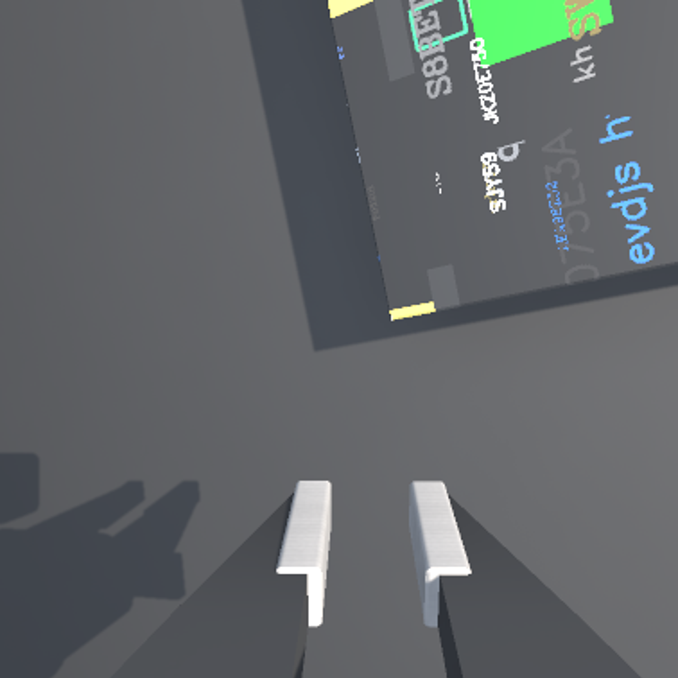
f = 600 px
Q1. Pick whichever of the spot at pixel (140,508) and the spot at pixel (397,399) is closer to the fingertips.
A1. the spot at pixel (397,399)

